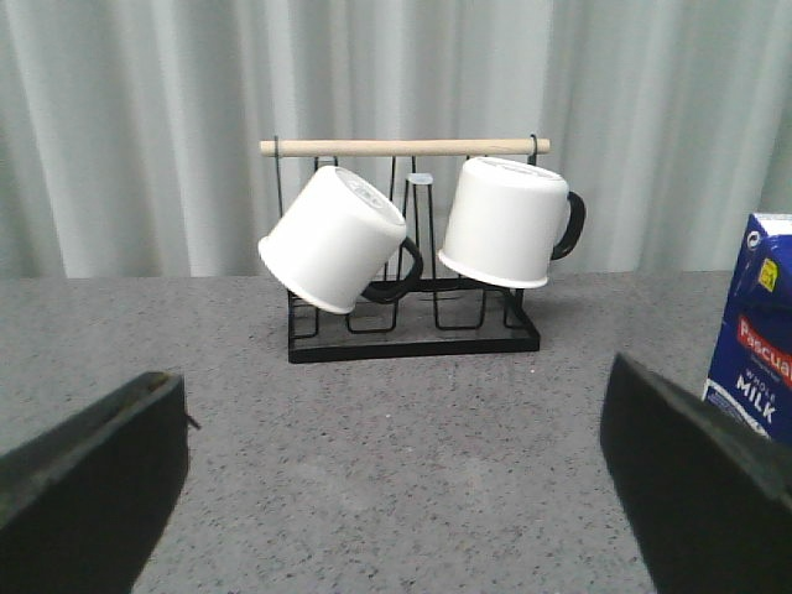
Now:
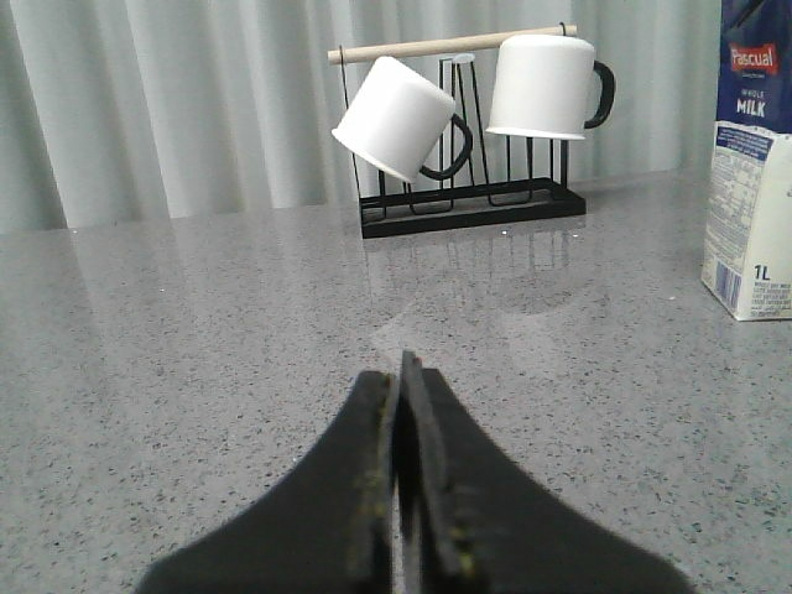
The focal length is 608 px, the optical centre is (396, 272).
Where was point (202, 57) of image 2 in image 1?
[114, 101]
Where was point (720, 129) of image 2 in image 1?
[708, 386]
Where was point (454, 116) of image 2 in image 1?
[404, 242]
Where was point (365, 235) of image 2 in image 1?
[292, 358]
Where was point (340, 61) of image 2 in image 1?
[275, 154]
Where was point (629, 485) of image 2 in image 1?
out of view
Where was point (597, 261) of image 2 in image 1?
[547, 456]
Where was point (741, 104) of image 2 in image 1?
[743, 383]
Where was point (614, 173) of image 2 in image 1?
[569, 270]
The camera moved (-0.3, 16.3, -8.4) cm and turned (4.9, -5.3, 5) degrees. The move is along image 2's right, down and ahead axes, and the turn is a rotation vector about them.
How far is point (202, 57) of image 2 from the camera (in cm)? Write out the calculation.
Match in image 1: (114, 101)
Lens distortion: small
With the camera's turn undone = (114, 101) rotated by (-4.9, 5.3, -5) degrees = (173, 182)
Shift in y = 182 - 57 = 125 px
Pixels from centre = 182 - 272 = -90 px
Depth = (focal length * move down - pixels from centre * move ahead) / shift = (608 * 16.3 - (-90) * (-8.4)) / 125 = (9910.4 - 756) / 125 = 9154.4 / 125 = 73.2 cm
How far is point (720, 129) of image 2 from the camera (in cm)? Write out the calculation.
Match in image 1: (708, 386)
Lens distortion: small
With the camera's turn undone = (708, 386) rotated by (-4.9, 5.3, -5) degrees = (802, 416)
Shift in y = 416 - 129 = 287 px
Pixels from centre = 416 - 272 = 144 px
Depth = (focal length * move down - pixels from centre * move ahead) / shift = (608 * 16.3 - 144 * (-8.4)) / 287 = (9910.4 - (-1209.6)) / 287 = 11120 / 287 = 38.7 cm
